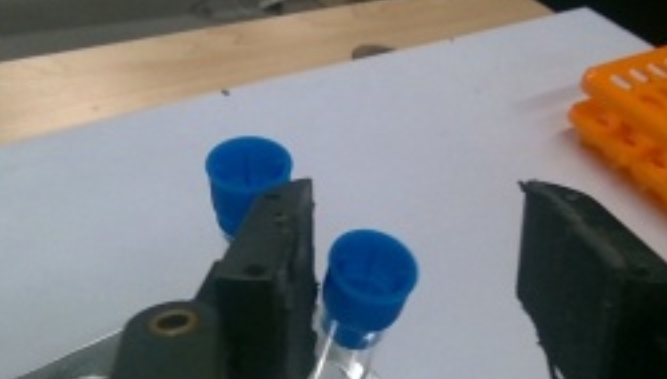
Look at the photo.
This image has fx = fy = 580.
If I'm looking through this camera, how far away is the blue-capped tube located at (x=356, y=310)?
Answer: About 86 millimetres.
Find the distance between the spot at (x=30, y=361) and the camera.
Answer: The camera is 205 millimetres from the spot at (x=30, y=361).
Need to know if the spot at (x=382, y=356) is further from the camera than the spot at (x=569, y=305). True or false?
Answer: true
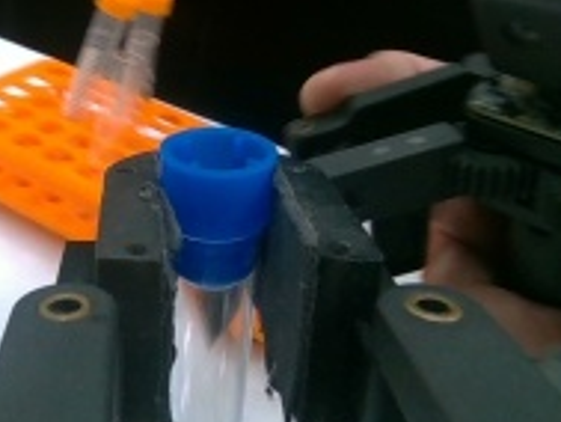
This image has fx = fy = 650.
If I'm looking through this camera, how far away is the blue cap located at (x=218, y=200)?
Answer: About 96 millimetres.
Find the distance between the spot at (x=146, y=298) and the camera.
Answer: The camera is 77 millimetres from the spot at (x=146, y=298).
Need to know if the orange rack located at (x=19, y=141) is further from the camera than the spot at (x=46, y=84). True or false?
Answer: false
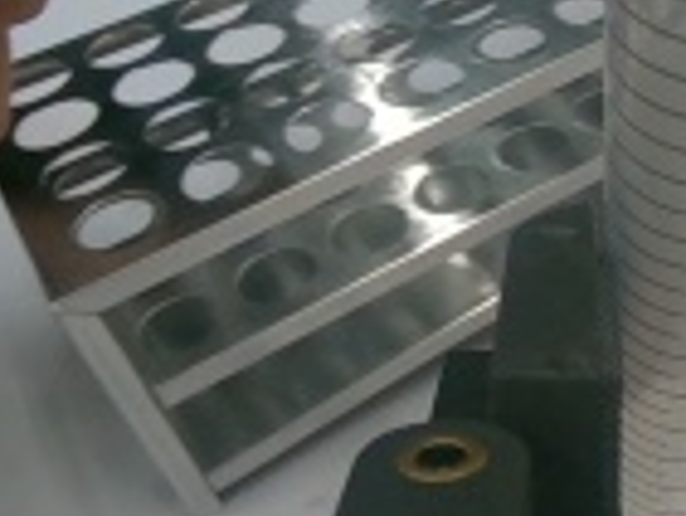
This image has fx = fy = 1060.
If I'm looking through this camera, how far away is the metal rack located at (x=386, y=138)?
Answer: About 228 millimetres.
Find the distance between the spot at (x=265, y=206) and the camera.
Answer: The camera is 223 millimetres from the spot at (x=265, y=206).
Need to know if the spot at (x=318, y=396) is further from the camera than the spot at (x=664, y=464). True or false?
Answer: true
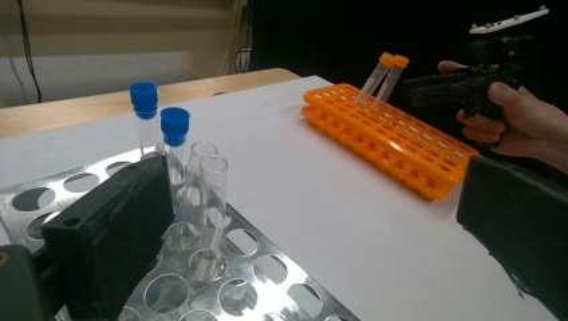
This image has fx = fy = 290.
If I'm looking through this camera, how far away is the spot at (x=428, y=63)?
Answer: About 1031 millimetres.
Find the distance between the spot at (x=101, y=82) and the camera.
Answer: The camera is 1767 millimetres from the spot at (x=101, y=82).
Need to know if the spot at (x=156, y=35) is further from the camera than the spot at (x=433, y=113). True or false?
Answer: true
